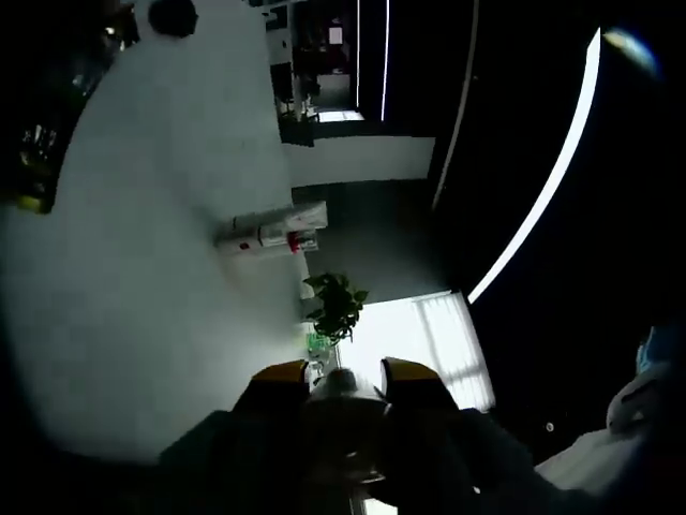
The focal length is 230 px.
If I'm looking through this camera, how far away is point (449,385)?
Depth: 218 centimetres.
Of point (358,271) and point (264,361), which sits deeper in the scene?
Point (358,271) is deeper.
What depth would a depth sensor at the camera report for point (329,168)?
Looks like 294 centimetres.
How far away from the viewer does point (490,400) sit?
It's roughly 200 centimetres from the lens.
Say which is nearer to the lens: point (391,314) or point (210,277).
Closer: point (210,277)
